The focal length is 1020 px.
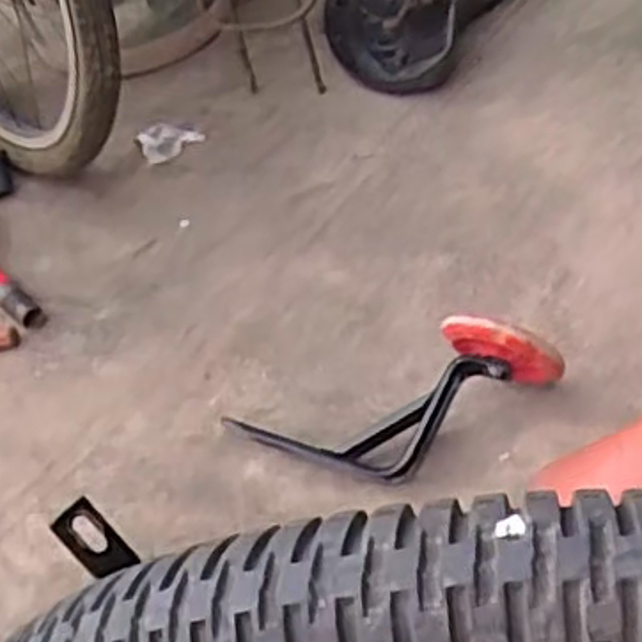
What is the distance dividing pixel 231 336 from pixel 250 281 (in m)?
0.066

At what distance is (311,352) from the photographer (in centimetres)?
96.3

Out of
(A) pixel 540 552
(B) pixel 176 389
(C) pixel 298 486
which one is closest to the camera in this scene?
(A) pixel 540 552

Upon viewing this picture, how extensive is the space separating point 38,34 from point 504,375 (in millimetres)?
709

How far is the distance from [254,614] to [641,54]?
95.5 centimetres

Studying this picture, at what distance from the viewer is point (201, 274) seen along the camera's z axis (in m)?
1.062

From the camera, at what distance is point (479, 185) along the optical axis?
105.6 cm

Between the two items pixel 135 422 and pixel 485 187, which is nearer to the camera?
pixel 135 422

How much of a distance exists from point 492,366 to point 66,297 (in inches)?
18.47

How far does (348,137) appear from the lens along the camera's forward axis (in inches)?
44.86

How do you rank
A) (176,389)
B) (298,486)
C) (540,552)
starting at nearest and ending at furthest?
(540,552)
(298,486)
(176,389)

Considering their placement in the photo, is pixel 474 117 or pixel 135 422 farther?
pixel 474 117

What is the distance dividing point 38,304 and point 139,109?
267 mm

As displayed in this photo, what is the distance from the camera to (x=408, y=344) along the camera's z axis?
0.936 m

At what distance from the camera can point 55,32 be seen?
1224 millimetres

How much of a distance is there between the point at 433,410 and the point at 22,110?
74.2 cm

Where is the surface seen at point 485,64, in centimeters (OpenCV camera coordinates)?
(18.8, -29.5, 114.2)

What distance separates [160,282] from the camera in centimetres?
106.7

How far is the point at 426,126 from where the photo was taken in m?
1.119

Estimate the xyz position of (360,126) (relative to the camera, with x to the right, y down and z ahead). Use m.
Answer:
(0.046, -0.221, 1.148)

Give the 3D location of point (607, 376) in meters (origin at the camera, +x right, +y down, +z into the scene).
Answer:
(0.253, 0.050, 0.882)

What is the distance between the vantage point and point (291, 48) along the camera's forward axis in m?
1.216

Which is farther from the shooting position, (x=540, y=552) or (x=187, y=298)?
(x=187, y=298)
